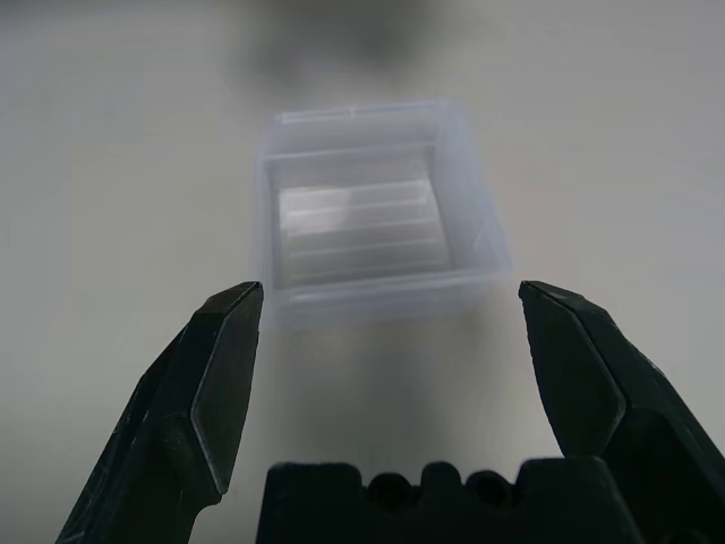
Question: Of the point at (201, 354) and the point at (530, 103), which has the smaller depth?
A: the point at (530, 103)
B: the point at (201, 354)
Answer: B: the point at (201, 354)

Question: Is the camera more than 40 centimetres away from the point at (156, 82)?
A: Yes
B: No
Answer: B: No

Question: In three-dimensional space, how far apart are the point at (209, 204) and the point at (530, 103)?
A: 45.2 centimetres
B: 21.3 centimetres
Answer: B: 21.3 centimetres

